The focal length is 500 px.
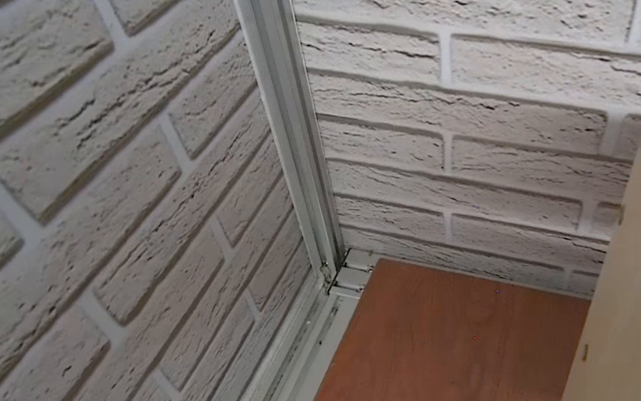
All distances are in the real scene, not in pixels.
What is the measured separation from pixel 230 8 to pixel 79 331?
0.799 feet

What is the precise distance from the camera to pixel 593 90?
0.379 m

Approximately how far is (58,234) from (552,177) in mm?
386

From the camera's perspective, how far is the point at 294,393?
530 mm

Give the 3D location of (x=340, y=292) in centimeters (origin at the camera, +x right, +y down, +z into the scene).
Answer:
(2.7, 10.3, 60.4)

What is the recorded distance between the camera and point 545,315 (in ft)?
1.563

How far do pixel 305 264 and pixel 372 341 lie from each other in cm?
14.0

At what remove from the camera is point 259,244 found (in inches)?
20.91

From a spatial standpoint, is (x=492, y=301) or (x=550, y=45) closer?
(x=550, y=45)

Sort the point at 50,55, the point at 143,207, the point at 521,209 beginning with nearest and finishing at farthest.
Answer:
the point at 50,55 → the point at 143,207 → the point at 521,209

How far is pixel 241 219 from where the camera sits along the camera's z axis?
0.499 meters

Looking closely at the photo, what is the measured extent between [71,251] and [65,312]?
0.117ft

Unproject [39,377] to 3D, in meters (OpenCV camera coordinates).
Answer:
(-0.160, 0.101, 0.345)

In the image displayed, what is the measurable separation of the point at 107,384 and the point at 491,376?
312 millimetres

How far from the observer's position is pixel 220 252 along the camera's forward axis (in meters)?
0.480

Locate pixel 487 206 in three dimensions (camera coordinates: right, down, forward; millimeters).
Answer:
(177, 5, 508)

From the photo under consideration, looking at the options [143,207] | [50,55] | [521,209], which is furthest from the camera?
[521,209]

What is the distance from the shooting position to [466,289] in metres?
0.523

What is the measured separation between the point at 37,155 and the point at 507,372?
15.33 inches

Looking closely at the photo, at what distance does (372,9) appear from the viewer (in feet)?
1.440

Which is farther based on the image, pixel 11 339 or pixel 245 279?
pixel 245 279

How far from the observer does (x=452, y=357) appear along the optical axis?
1.553 ft

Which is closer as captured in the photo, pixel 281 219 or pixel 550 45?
pixel 550 45
